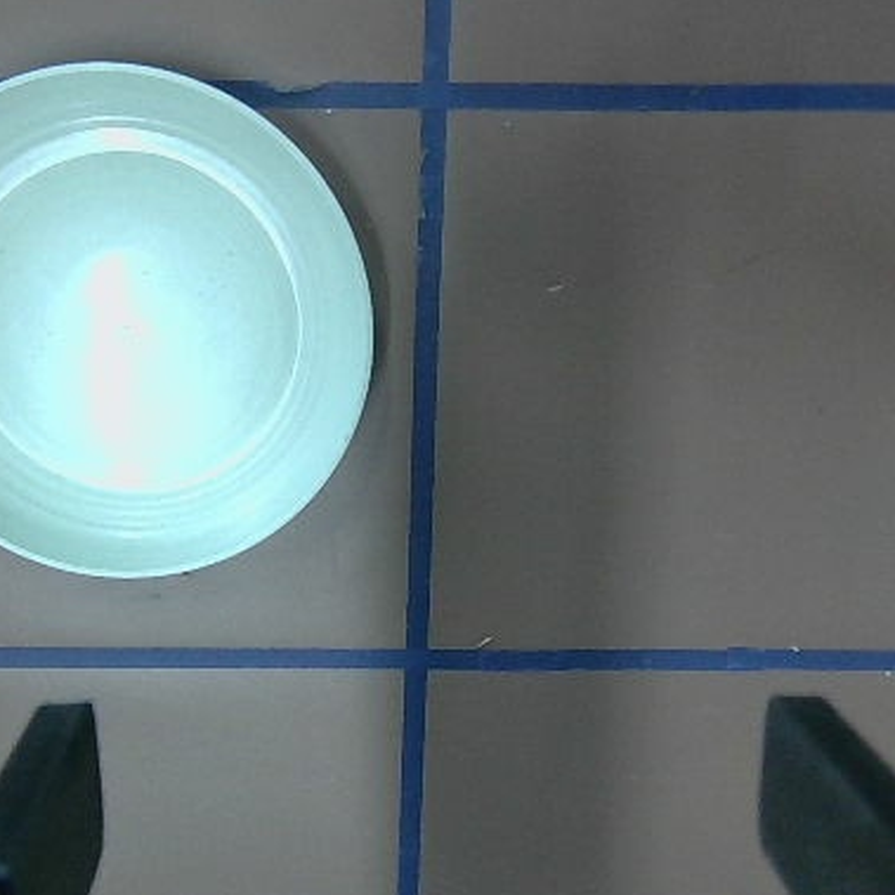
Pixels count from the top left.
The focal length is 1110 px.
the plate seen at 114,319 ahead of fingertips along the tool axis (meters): 0.29
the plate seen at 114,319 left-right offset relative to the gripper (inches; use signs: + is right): -4
